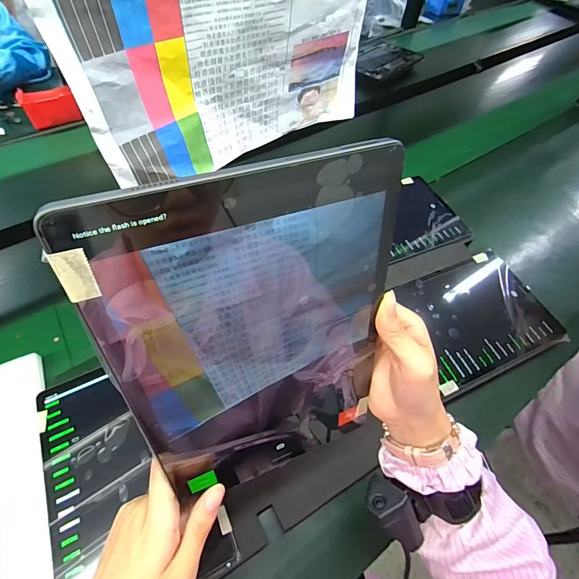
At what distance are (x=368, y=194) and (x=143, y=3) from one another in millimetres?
212

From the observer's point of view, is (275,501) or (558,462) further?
(558,462)

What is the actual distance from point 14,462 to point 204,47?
473 mm

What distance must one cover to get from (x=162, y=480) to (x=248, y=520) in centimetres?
18.5

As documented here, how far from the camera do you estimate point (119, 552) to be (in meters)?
0.232

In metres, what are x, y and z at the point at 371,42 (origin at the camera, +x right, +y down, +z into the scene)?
(0.291, -0.884, 1.142)

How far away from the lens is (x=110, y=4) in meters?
0.205

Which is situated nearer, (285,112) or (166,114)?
(166,114)

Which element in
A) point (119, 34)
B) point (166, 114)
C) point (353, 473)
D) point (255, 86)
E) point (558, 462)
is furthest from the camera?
point (558, 462)

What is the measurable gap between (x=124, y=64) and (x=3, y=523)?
1.494 feet

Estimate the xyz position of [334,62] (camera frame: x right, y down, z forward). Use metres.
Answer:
(0.049, -0.252, 0.354)

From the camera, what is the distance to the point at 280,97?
347mm

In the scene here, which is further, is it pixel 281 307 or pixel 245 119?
pixel 245 119

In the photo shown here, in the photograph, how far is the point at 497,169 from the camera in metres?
0.818

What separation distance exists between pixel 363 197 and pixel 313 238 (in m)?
0.033

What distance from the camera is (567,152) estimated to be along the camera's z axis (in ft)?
3.363

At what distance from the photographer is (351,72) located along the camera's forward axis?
1.230ft

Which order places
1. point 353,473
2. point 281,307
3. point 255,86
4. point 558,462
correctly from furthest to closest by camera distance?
point 558,462, point 353,473, point 255,86, point 281,307

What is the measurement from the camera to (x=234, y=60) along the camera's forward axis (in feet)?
0.927

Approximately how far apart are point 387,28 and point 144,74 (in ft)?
5.066

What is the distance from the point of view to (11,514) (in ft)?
1.152

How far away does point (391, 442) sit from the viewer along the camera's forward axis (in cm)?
29.4

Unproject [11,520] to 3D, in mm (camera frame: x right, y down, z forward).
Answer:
(-285, 234, 348)
